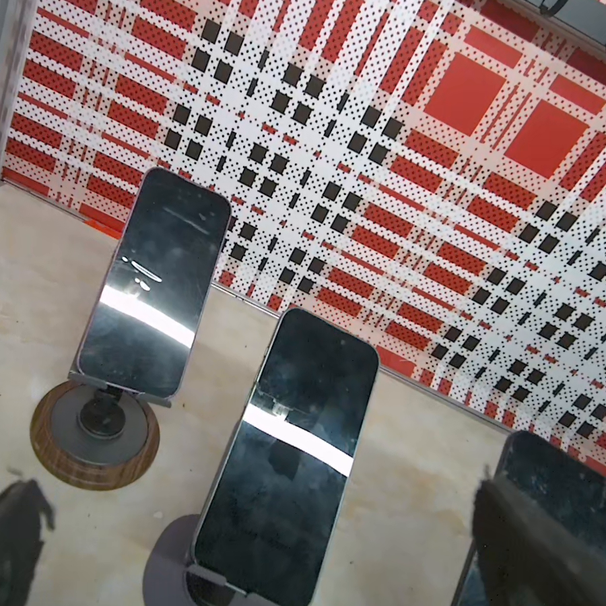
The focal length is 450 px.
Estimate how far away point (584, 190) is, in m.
0.57
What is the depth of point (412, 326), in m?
0.68
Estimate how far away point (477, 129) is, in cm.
56.2
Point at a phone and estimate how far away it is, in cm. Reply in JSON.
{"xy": [272, 507], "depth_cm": 25.2}
